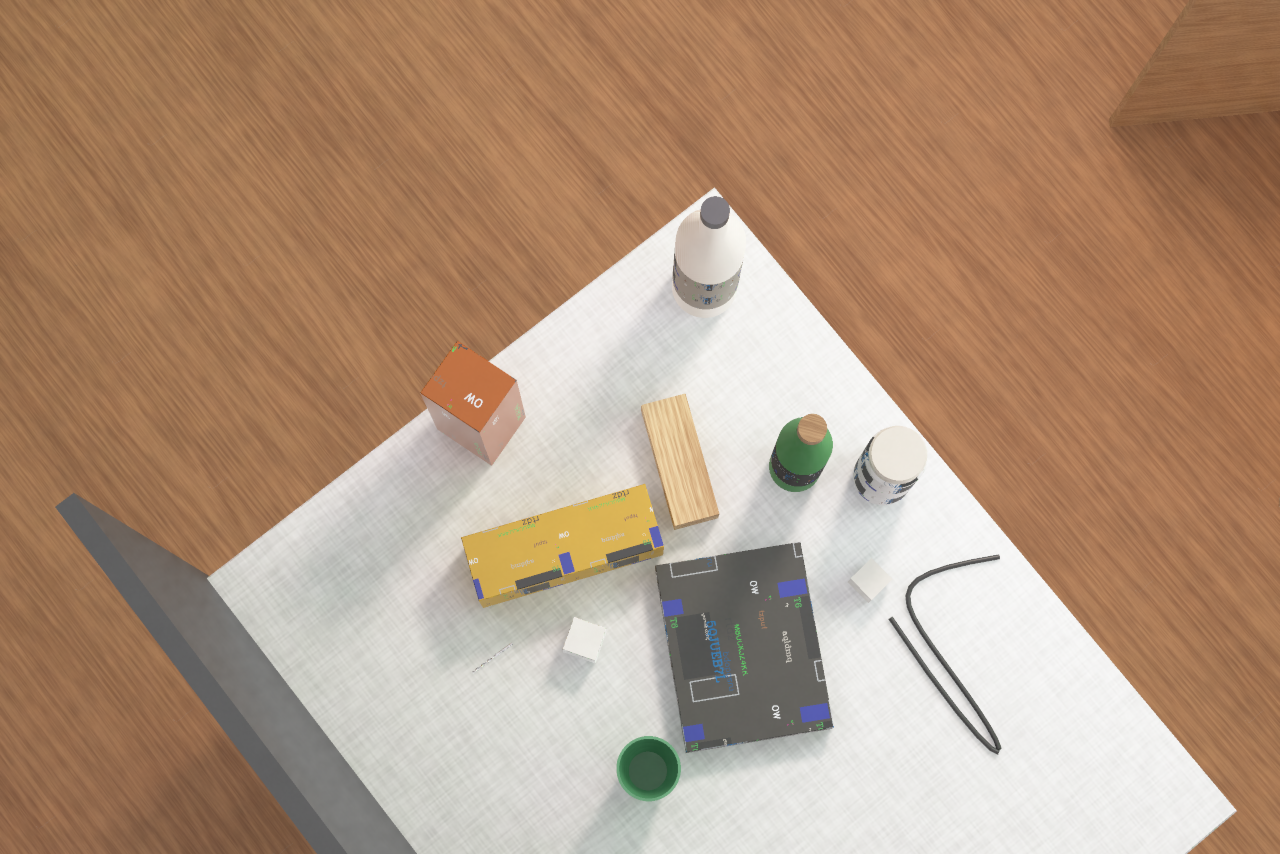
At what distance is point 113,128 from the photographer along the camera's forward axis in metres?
3.432

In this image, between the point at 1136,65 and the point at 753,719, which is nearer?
the point at 753,719

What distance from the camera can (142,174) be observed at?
11.212ft

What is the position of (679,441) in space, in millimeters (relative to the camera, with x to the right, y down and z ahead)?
(44, 16, 2356)

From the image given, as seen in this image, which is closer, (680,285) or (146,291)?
(680,285)

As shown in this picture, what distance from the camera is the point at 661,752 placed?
2.293 metres

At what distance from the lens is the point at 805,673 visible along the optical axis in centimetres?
231.2

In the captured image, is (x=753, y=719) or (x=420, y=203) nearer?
(x=753, y=719)

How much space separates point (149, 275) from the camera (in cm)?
338.5

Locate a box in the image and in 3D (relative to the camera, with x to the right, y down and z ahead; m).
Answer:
(563, 546), at (-0.084, 0.131, 2.294)

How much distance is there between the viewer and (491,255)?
3.395 meters

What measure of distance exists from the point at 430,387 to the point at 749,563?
0.417 meters

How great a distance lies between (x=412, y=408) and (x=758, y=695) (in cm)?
119.6

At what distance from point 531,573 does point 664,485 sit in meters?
0.183

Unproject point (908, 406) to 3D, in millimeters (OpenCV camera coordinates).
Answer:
(430, -33, 3352)

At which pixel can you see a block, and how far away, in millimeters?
(680, 461), 2352 millimeters

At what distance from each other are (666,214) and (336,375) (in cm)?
59.4

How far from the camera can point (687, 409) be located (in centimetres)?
236.3

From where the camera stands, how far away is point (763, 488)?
2.381 metres
